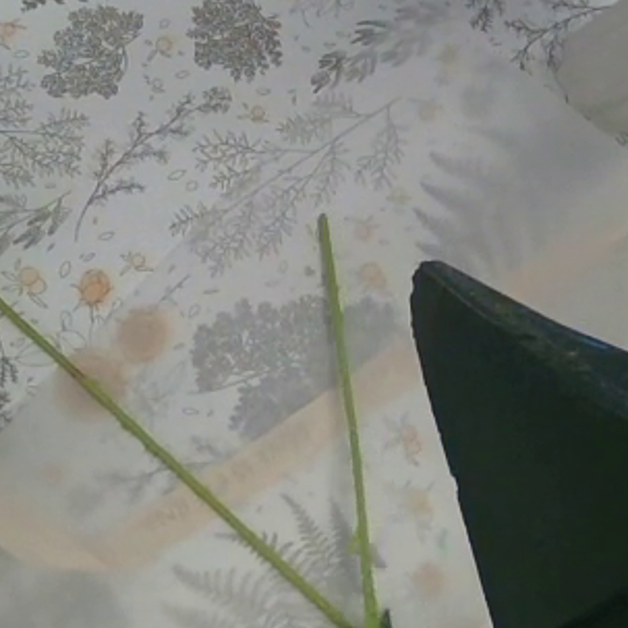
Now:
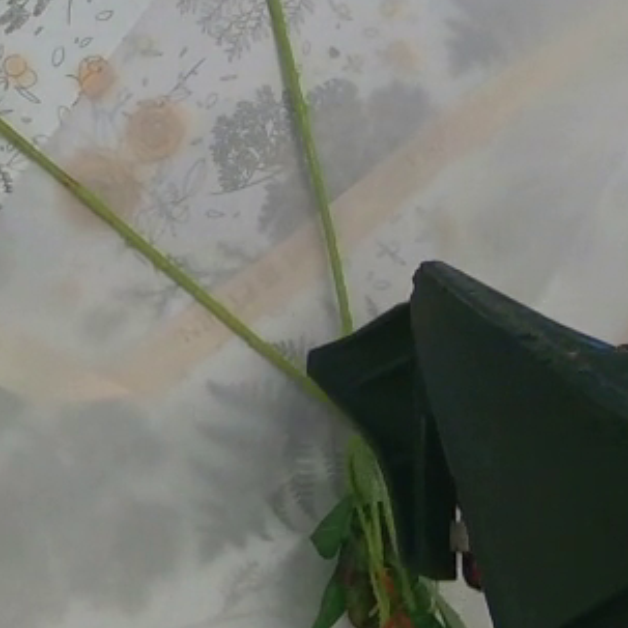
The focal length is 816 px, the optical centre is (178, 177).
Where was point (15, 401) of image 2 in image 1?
[2, 564]
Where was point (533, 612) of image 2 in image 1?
on the gripper
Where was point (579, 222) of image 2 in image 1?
hidden
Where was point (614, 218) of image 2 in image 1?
hidden
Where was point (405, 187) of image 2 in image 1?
[372, 397]
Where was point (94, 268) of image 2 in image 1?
[80, 452]
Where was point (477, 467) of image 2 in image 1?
on the gripper
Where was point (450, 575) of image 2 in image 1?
out of view
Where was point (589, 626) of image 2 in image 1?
on the gripper
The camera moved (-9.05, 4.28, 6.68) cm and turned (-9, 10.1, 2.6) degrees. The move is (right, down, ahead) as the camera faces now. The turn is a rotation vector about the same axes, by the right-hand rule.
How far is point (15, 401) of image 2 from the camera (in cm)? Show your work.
In image 1: (2, 564)
Lens distortion: small
Without the rotation = (2, 564) rotated by (9, -10.1, -2.6) degrees = (-125, 443)
Shift in x = -125 - 15 = -140 px
Pixels from centre = -125 - 178 = -303 px
Depth = (focal length * move right - pixels from centre * move ahead) / shift = (816 * (-9.05) - (-303) * 6.68) / (-140) = (-7384.8 - (-2024.04)) / (-140) = -5360.76 / (-140) = 38.3 cm
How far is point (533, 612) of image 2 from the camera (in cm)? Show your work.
In image 1: it moves with the camera, so can't triangulate
Depth: about 9.9 cm
